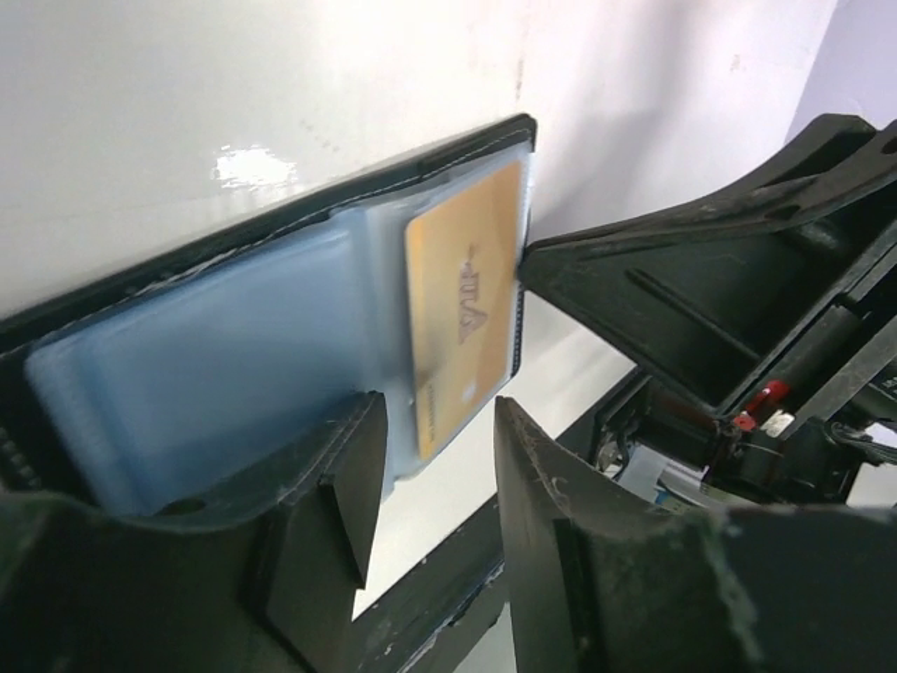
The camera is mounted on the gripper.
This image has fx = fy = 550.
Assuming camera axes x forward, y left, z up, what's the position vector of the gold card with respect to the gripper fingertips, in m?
(0.004, -0.007, 0.044)
